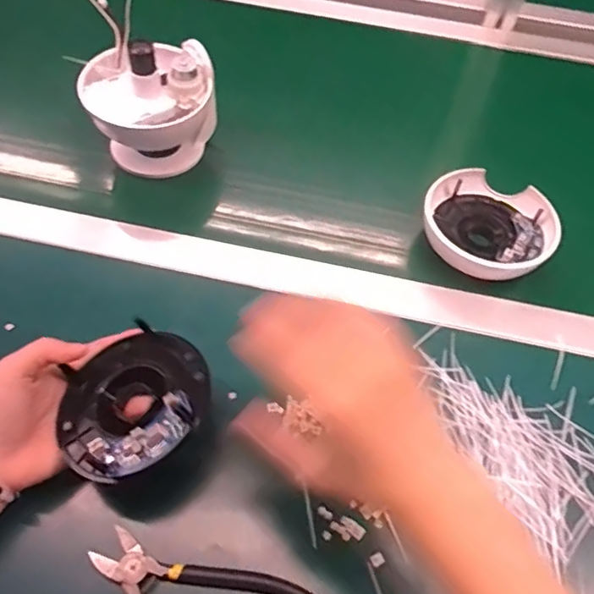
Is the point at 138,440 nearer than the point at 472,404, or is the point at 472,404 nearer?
the point at 138,440

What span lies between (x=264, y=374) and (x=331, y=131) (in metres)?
0.654

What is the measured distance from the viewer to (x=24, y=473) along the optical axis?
13.57 inches

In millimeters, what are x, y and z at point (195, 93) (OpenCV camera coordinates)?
(-95, -190, 517)

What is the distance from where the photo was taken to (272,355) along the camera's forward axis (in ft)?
0.918

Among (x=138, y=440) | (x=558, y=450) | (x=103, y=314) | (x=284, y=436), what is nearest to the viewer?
(x=284, y=436)

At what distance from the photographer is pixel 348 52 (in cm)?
79.6

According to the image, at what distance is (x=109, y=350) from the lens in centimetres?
39.3

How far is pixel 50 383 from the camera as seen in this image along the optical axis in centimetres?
36.6

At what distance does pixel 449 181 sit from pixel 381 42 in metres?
0.375

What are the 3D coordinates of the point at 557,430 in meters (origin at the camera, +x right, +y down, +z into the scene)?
(0.199, 0.102, 0.424)

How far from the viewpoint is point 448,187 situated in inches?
20.64

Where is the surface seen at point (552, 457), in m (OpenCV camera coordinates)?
(0.188, 0.118, 0.410)

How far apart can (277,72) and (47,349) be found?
0.577m

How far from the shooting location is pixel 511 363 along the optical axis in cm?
45.3

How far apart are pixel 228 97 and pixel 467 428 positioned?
0.578 meters

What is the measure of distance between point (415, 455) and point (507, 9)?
69.3 centimetres

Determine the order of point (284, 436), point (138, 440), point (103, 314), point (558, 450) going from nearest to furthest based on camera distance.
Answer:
1. point (284, 436)
2. point (138, 440)
3. point (558, 450)
4. point (103, 314)

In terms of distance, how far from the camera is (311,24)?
2.504ft

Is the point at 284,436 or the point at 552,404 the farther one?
the point at 552,404

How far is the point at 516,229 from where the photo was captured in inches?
20.03
